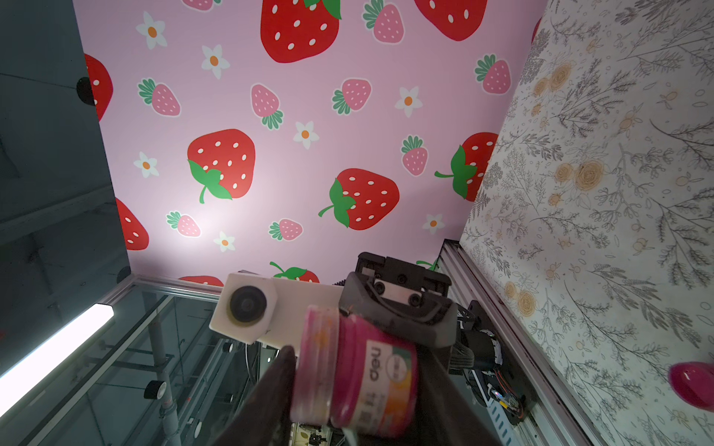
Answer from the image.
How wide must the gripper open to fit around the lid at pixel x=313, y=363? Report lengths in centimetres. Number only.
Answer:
1.1
